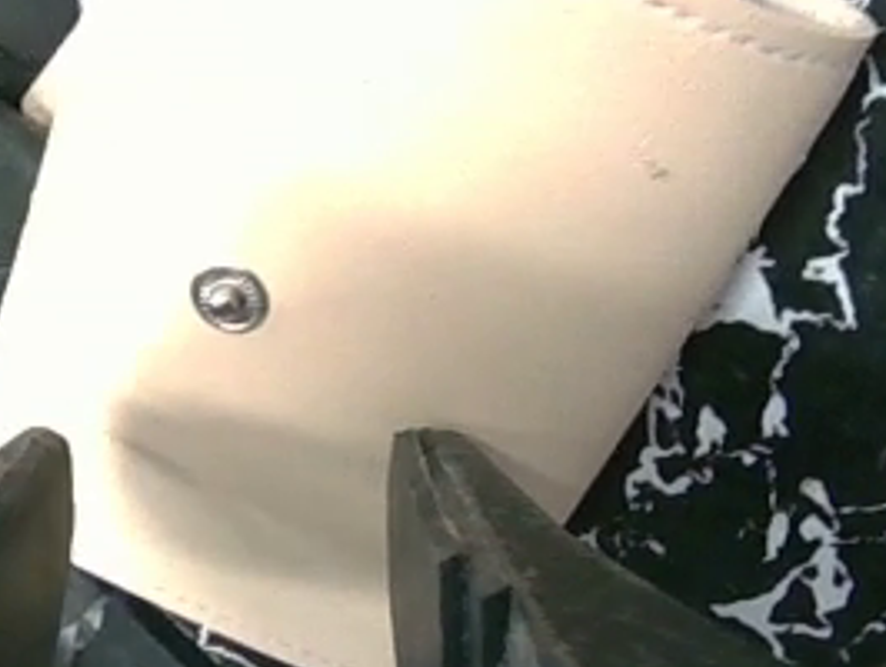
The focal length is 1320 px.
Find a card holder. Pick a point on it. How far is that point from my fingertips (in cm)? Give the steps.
Where the fingertips would meet: at (227, 450), depth ≈ 14.9 cm
Card holder: at (418, 125), depth ≈ 13.0 cm
Ahead = object depth − fingertip depth = 13.0 − 14.9 = -1.9 cm
Right of the fingertips ≈ 2.0 cm
Down from the fingertips ≈ -3.4 cm
Straight-line distance = √(ahead² + right² + down²) = √((-1.9)² + 2.0² + (-3.4)²) = 4.4 cm
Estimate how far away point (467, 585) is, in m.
0.095
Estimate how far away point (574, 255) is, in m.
0.137
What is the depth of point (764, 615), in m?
0.155
